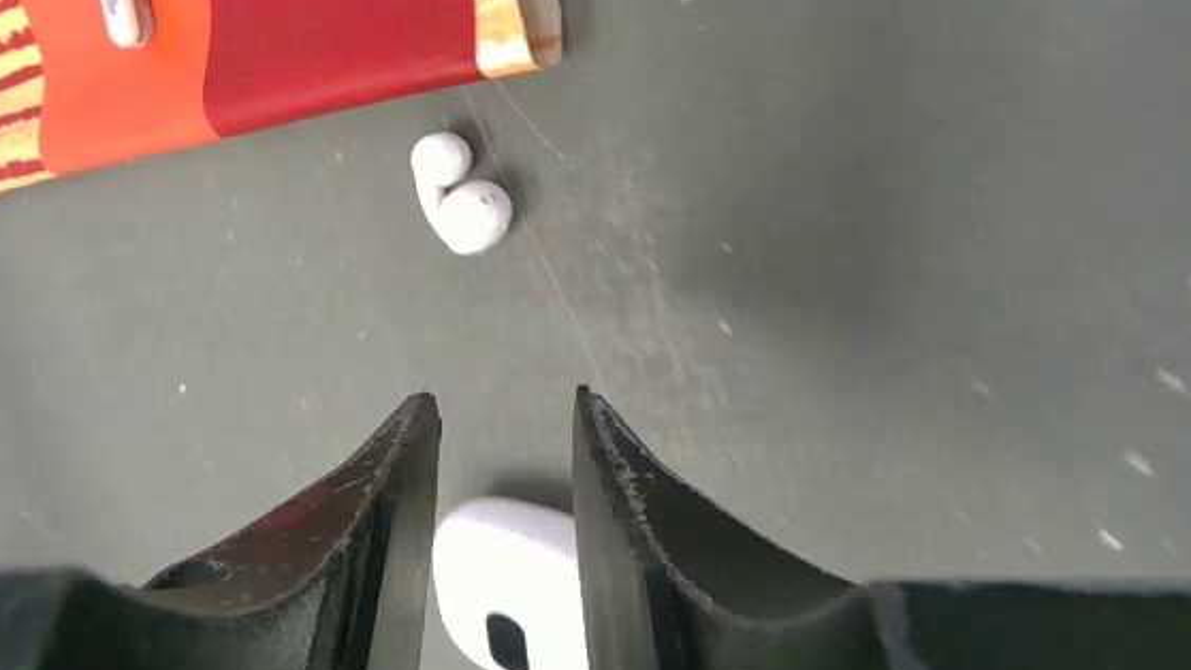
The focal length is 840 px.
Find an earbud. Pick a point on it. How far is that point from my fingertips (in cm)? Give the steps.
Where the fingertips would meet: at (505, 411), depth ≈ 14.9 cm
Earbud: at (472, 216), depth ≈ 18.2 cm
Forward = object depth − fingertip depth = 18.2 − 14.9 = 3.3 cm
Right of the fingertips ≈ -0.8 cm
Down from the fingertips ≈ -3.8 cm
Total distance = √(forward² + right² + down²) = √(3.3² + (-0.8)² + (-3.8)²) = 5.1 cm
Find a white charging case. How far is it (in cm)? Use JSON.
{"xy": [506, 568], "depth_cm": 19.2}
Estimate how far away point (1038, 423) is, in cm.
14.1
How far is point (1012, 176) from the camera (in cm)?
13.3
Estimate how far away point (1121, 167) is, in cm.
12.5
